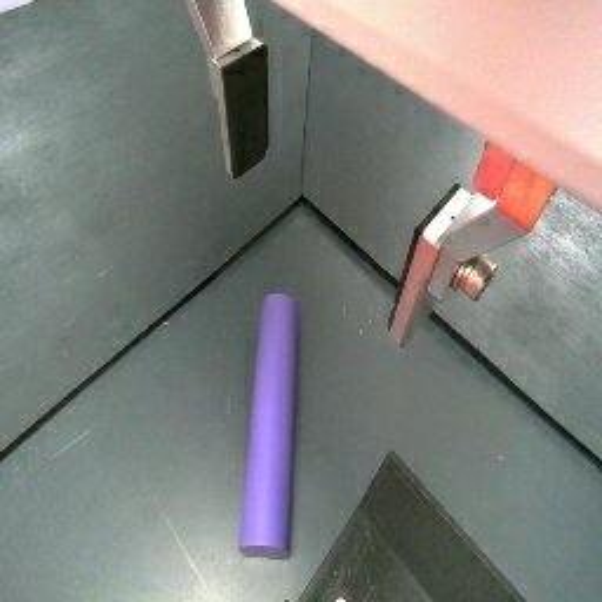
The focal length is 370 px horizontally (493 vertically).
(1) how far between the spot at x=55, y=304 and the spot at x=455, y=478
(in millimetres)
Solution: 328
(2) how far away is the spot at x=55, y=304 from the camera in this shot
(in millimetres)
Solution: 291
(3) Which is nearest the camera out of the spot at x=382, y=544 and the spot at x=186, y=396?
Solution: spot at x=382, y=544
